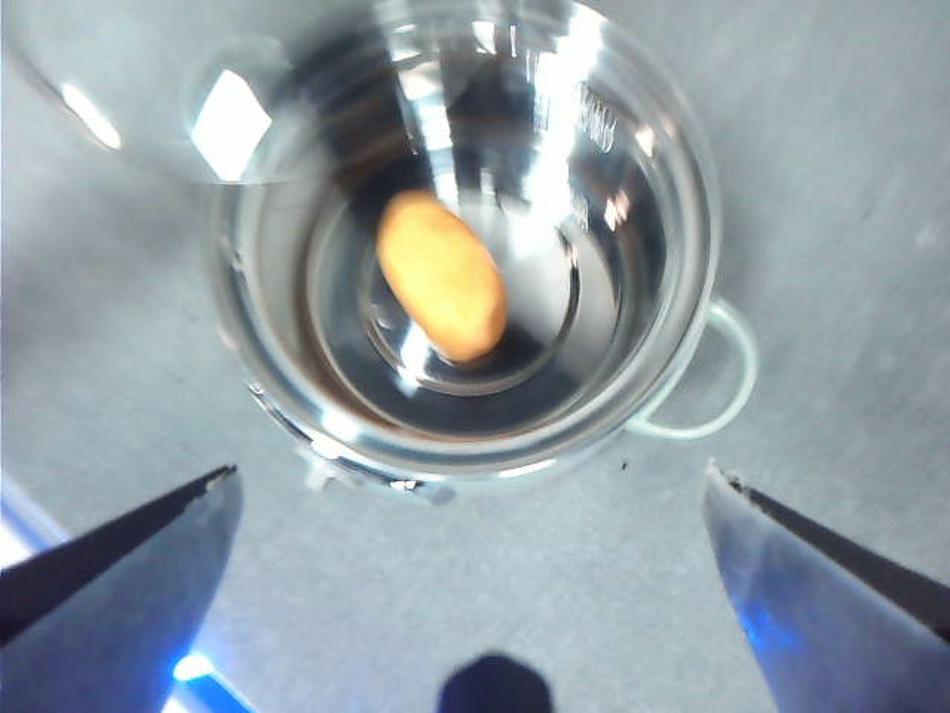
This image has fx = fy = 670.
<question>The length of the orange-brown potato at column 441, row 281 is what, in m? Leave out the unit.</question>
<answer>0.095</answer>
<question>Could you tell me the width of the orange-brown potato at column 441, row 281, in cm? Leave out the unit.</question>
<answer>5.3</answer>
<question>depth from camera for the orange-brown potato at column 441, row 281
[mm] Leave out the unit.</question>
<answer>339</answer>
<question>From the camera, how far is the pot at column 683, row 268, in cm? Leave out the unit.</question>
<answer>31.8</answer>
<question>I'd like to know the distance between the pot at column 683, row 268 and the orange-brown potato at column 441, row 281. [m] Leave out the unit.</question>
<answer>0.118</answer>
